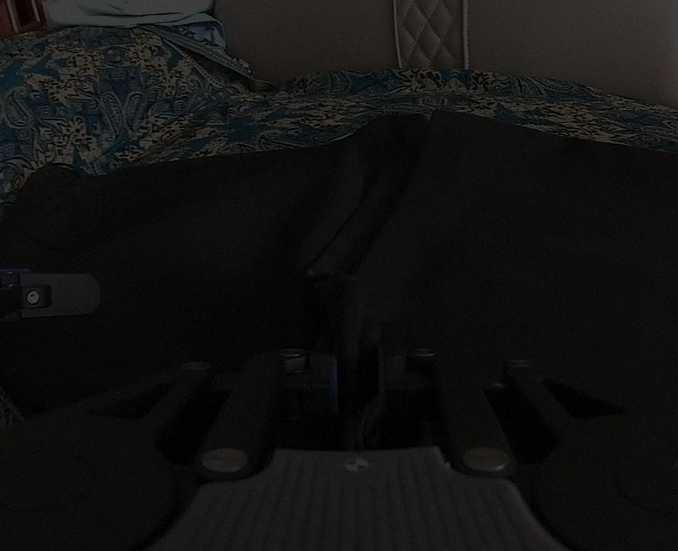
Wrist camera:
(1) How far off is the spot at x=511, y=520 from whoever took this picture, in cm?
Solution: 4.6
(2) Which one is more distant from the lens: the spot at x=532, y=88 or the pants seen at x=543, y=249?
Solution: spot at x=532, y=88
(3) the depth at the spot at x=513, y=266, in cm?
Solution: 18.6
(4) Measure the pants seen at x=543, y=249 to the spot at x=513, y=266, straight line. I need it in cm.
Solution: 1.8
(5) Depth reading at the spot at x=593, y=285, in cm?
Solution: 16.7
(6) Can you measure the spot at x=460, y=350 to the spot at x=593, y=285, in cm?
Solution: 6.5
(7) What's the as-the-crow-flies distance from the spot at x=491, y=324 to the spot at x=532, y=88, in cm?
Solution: 33.8
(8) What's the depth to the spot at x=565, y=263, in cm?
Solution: 17.9
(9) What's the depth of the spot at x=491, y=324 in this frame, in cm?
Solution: 16.9
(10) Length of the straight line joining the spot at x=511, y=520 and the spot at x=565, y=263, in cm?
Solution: 15.8
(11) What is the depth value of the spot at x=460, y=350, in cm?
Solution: 16.5
